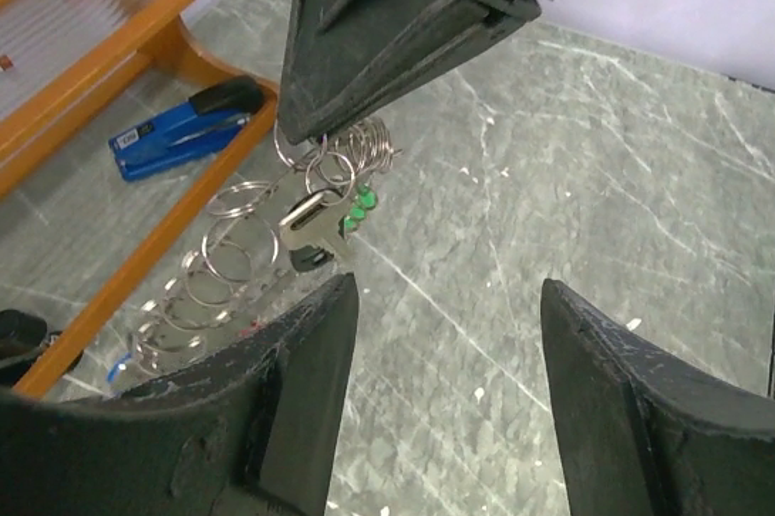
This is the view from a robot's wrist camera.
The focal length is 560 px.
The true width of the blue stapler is 5.3 cm.
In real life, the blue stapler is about 14.9 cm long.
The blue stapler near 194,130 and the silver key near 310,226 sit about 41.0 cm from each other.
